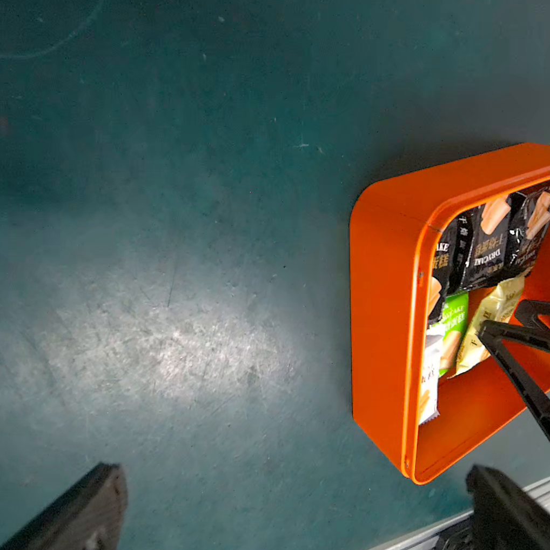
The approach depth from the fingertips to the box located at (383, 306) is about 11 centimetres.
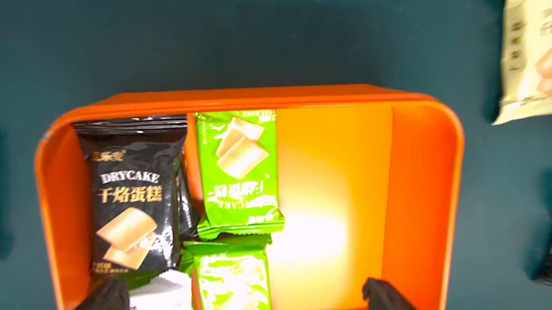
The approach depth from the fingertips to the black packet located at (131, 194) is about 6 centimetres.
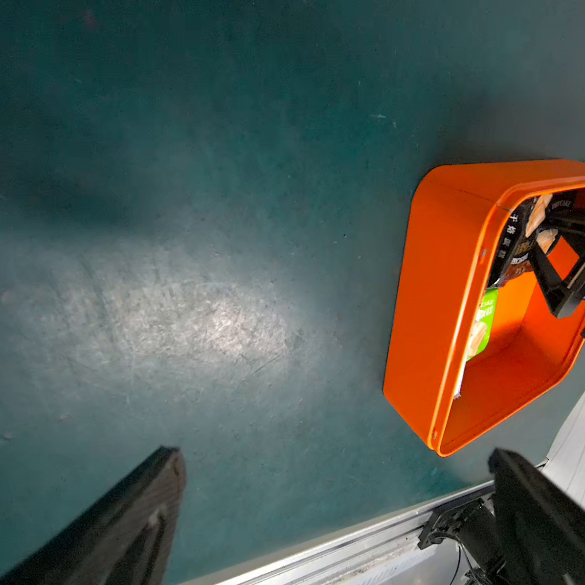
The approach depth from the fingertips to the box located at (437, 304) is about 10 centimetres.
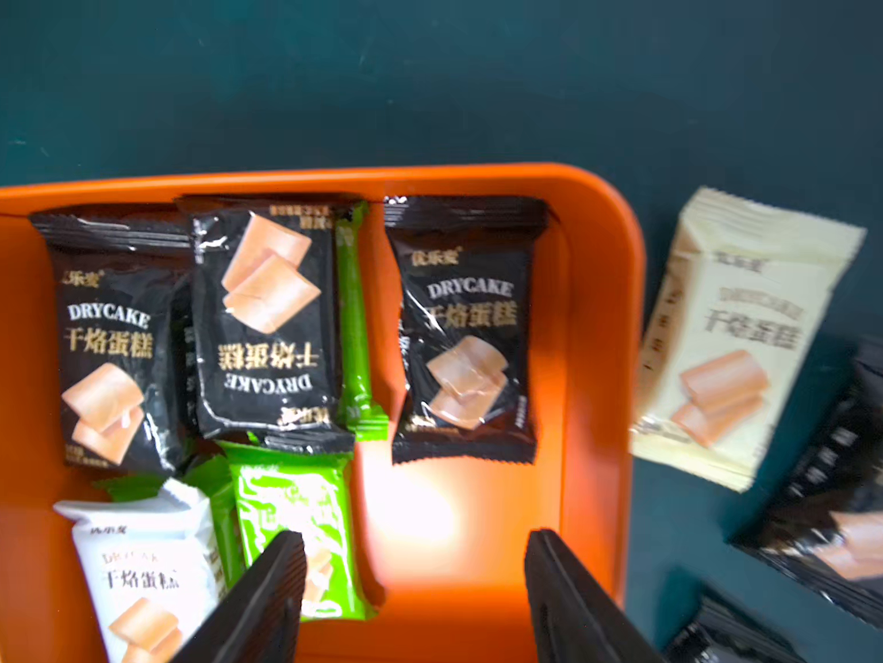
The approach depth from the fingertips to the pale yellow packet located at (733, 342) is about 6 centimetres.
